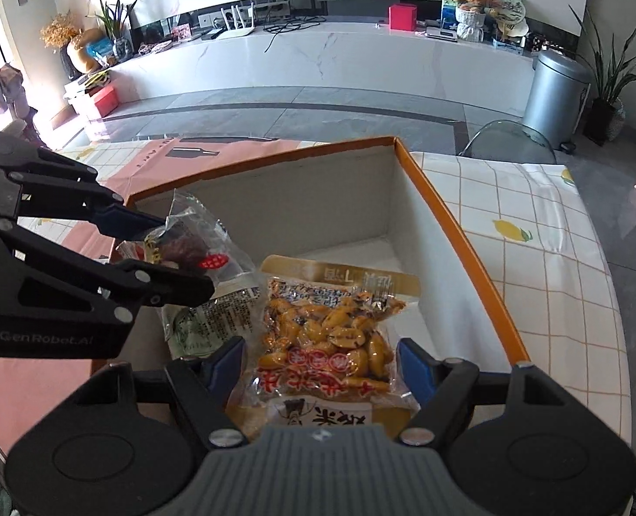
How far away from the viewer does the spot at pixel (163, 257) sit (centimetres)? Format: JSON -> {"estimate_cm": 16.1}
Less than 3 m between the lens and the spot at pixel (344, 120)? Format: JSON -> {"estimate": true}
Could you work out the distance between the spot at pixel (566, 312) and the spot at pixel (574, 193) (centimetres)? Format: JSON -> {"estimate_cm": 21.5}
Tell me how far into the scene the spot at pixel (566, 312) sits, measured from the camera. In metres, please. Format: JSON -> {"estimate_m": 0.246}
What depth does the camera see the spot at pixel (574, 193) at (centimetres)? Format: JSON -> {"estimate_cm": 34.9}
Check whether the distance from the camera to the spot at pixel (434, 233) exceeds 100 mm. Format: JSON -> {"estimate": true}
